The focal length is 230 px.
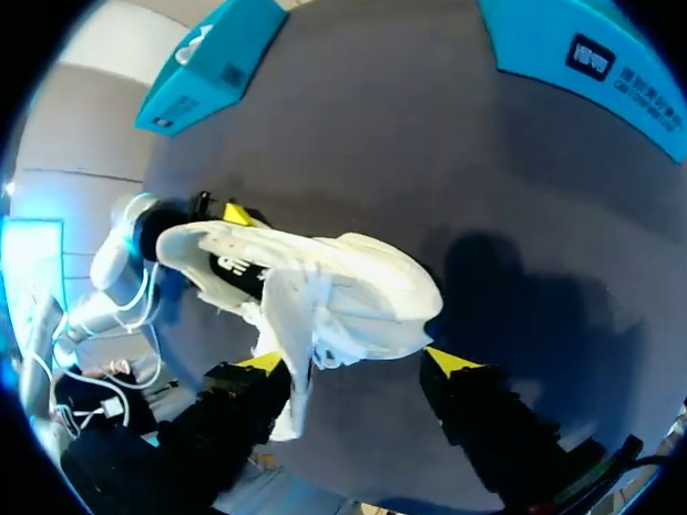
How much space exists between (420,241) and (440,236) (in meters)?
0.019

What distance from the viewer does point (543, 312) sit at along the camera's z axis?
151 mm

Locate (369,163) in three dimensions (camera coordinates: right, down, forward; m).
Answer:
(0.026, -0.097, 0.224)

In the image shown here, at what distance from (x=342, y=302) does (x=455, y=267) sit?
0.106 m

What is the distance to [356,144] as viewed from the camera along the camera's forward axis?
23.1 cm

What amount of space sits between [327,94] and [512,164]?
23.3cm

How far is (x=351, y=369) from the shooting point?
9.11 inches

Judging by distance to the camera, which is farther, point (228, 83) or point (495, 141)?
point (228, 83)

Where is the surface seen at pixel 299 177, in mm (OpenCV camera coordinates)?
(-52, -94, 261)

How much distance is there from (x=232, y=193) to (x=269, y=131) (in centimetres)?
10.7

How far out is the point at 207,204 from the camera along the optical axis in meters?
0.266

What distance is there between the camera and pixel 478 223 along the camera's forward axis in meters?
0.181

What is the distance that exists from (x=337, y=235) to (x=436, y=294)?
12.0 cm

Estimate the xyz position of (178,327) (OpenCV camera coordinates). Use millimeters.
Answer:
(-366, 148, 404)

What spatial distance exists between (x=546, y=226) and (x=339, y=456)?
1.231 feet

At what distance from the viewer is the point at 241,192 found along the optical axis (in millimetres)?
305

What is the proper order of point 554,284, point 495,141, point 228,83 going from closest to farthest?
point 554,284 < point 495,141 < point 228,83

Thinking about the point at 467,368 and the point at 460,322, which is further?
the point at 460,322

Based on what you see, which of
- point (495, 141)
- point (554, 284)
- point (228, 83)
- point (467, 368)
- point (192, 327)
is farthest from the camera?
point (192, 327)

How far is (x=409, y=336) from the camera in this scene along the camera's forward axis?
15.7cm

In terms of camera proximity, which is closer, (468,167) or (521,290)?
(521,290)

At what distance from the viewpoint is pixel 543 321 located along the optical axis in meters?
0.150

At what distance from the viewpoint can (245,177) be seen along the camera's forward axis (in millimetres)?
303
